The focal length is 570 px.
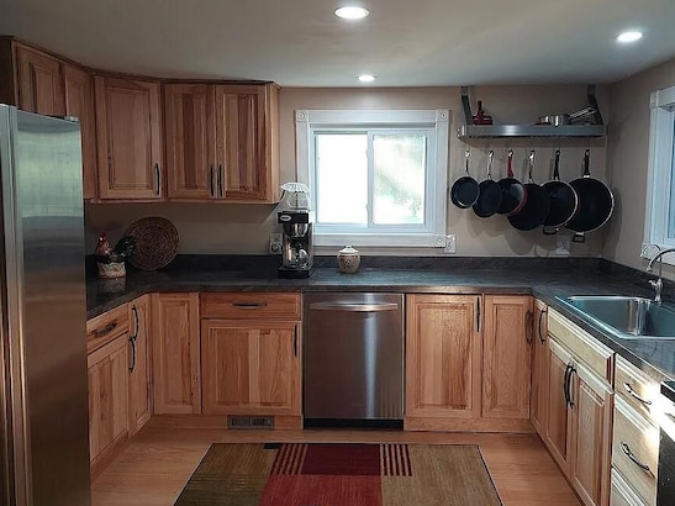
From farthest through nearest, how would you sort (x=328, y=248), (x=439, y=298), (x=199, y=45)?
(x=328, y=248)
(x=439, y=298)
(x=199, y=45)

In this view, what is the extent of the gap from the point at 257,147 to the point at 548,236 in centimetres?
198

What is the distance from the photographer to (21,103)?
2610mm

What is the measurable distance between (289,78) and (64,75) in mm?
1211

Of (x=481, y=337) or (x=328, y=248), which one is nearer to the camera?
(x=481, y=337)

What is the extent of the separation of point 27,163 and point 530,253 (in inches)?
117

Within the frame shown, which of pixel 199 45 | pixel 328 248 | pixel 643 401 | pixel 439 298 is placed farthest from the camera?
pixel 328 248

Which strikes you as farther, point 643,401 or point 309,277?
point 309,277

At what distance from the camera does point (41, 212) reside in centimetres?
204

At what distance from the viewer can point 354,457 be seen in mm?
3114

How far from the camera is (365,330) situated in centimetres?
334

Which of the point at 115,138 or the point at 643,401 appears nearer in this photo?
the point at 643,401

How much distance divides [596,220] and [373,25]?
2.11 meters

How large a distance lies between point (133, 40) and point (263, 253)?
5.63 ft

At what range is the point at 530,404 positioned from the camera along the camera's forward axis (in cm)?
332

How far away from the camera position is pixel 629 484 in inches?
79.3

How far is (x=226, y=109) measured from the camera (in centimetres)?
351

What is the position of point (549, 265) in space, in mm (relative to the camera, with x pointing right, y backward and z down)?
(1406, -3751, 85)

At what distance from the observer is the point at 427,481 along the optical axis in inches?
112

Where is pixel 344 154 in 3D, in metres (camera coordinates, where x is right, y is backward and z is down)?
(0.05, -3.90, -0.67)

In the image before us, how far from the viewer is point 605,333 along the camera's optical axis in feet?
7.20

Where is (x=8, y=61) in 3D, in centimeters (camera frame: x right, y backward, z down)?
(-145, -254, -84)

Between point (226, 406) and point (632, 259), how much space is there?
2.53m
